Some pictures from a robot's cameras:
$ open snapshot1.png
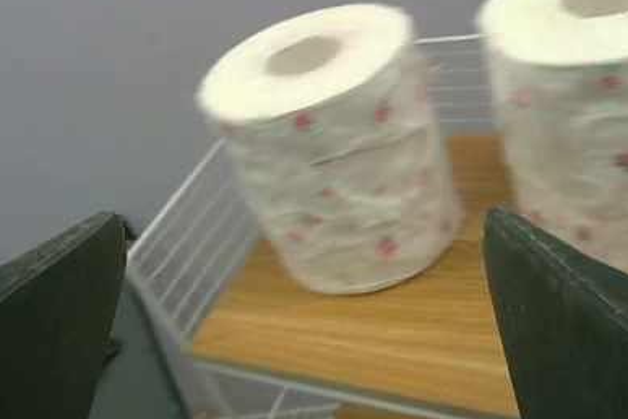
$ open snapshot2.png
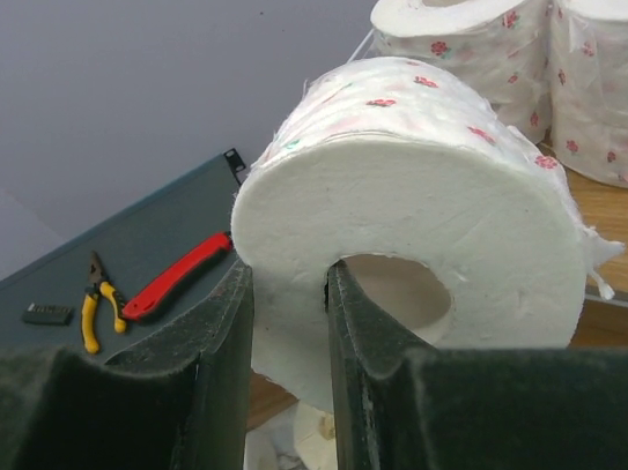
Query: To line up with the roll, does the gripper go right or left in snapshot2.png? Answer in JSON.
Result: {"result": "right"}
